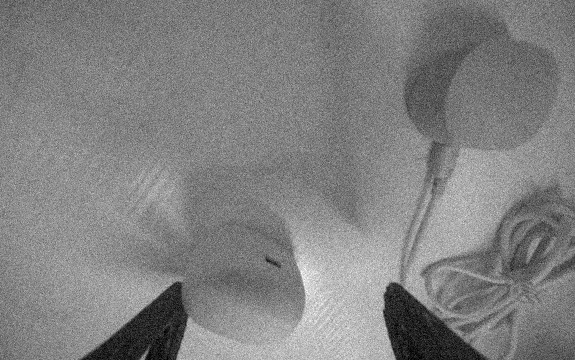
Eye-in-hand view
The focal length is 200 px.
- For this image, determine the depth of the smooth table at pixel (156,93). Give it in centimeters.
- Its depth is about 7.9 centimeters.
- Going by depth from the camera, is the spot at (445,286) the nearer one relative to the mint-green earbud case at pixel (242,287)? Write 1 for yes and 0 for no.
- 0
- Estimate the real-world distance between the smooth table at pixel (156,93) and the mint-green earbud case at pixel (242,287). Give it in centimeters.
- Best guess: 7.9 centimeters.
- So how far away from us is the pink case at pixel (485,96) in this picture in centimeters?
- Estimated at 8.2 centimeters.
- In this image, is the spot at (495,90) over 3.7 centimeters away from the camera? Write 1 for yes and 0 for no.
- 1
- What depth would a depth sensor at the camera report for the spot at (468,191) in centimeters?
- Depth: 12.6 centimeters.
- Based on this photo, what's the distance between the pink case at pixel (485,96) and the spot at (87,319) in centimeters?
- ~20.7 centimeters
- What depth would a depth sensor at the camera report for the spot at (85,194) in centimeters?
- Depth: 8.4 centimeters.
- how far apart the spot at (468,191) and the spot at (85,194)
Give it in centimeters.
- approx 20.4 centimeters
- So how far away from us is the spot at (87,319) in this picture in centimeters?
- That's 10.0 centimeters.
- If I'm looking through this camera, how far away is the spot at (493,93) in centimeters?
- Its depth is about 8.2 centimeters.
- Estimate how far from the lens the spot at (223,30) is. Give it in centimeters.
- The camera is 7.8 centimeters from the spot at (223,30).
